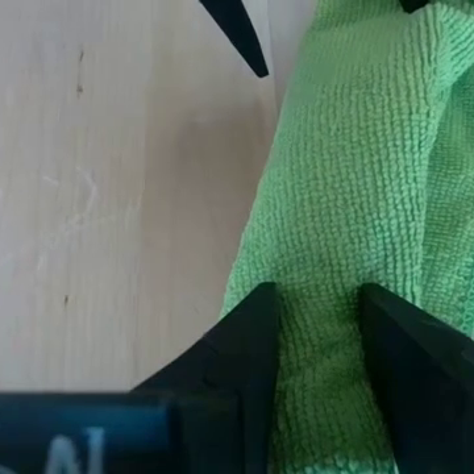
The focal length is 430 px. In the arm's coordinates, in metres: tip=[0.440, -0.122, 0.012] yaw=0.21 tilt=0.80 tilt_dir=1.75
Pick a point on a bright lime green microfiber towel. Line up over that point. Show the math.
Bright lime green microfiber towel: at (377, 198)
Where the gripper would land: (311, 307)
Offset right in the picture ~ 0.016 m
Offset up in the picture ~ 0.023 m
Picture right, in the arm's axes = (cos(yaw), sin(yaw)) = (cos(0.21), sin(0.21)) = (0.978, 0.208)
Picture up, in the arm's axes = (-sin(yaw), cos(yaw)) = (-0.208, 0.978)
Move = offset right * picture right + offset up * picture up = 0.016 * (0.978, 0.208) + 0.023 * (-0.208, 0.978) = (0.011, 0.026) m
Target = tip + move = (0.440, -0.122) + (0.011, 0.026) = (0.451, -0.096) m
Length of the move = sqrt(0.011**2 + 0.026**2) = 0.028 m
Lined up to begin with (within 0.02 m)? 0.028 >= 0.02, so no
